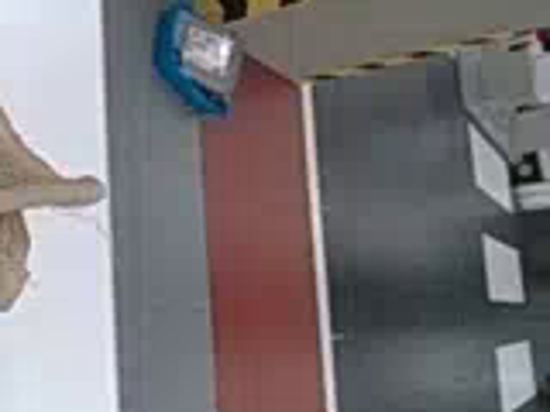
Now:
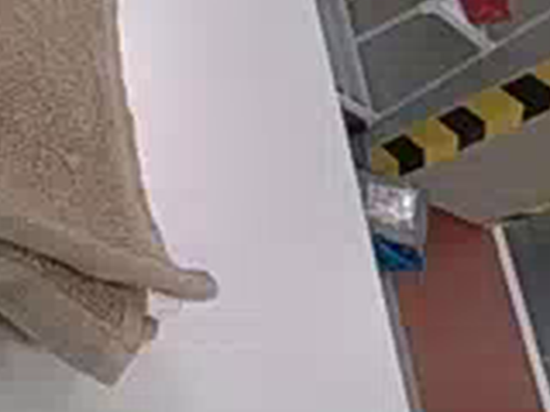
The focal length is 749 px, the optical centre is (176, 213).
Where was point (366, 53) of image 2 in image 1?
out of view
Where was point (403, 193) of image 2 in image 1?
[221, 41]
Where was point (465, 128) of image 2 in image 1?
out of view
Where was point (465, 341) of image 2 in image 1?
[256, 185]
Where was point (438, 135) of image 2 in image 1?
out of view
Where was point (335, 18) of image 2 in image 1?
out of view
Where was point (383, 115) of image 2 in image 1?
out of view
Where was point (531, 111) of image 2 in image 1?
out of view
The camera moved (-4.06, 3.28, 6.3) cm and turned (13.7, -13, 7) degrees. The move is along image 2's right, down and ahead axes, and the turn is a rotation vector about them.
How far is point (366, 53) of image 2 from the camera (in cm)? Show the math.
Match in image 1: out of view, so can't triangulate
Depth by eye ≈ 229.6 cm
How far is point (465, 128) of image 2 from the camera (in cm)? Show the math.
Match in image 1: out of view, so can't triangulate
Depth by eye ≈ 207.0 cm
